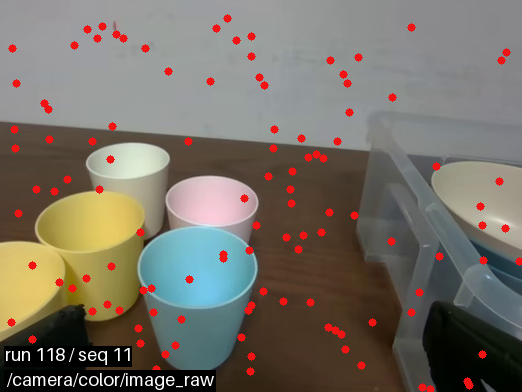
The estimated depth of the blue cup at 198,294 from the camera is 285 mm.
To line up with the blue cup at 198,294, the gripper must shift left.
